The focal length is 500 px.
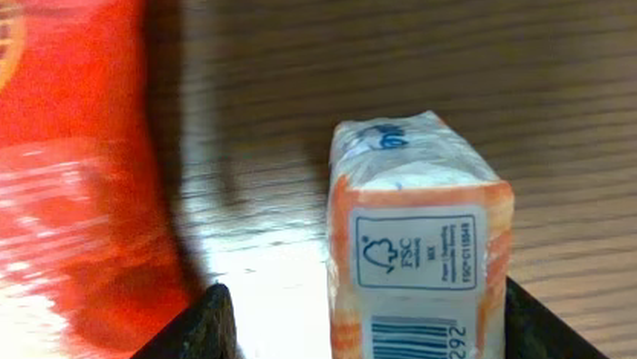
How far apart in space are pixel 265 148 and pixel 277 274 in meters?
0.03

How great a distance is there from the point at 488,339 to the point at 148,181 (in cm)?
7.4

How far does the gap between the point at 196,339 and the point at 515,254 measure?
88 mm

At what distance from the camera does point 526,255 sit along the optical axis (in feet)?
0.42

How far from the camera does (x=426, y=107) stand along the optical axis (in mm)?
116

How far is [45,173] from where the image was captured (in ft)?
0.28

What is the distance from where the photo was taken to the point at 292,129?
116 millimetres

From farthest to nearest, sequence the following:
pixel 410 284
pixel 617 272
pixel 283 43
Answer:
pixel 617 272
pixel 283 43
pixel 410 284

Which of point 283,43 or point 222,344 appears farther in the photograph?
point 283,43

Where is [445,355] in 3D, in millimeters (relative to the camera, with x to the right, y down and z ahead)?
(20, 27, 77)

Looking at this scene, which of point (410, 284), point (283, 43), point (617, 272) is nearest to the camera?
point (410, 284)

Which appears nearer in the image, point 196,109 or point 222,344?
point 222,344

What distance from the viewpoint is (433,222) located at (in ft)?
0.24

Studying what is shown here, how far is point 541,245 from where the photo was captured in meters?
0.13

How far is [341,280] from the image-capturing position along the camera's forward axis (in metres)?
0.08

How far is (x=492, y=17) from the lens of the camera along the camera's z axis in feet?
0.36

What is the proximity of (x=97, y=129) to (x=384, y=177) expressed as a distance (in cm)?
5.2

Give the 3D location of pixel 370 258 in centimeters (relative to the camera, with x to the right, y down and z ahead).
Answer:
(0.8, 1.2, 7.5)

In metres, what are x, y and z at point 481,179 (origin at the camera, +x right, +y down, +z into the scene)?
(0.025, 0.000, 0.073)

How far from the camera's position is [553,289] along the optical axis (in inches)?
5.18

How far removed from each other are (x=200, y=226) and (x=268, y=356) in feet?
0.13
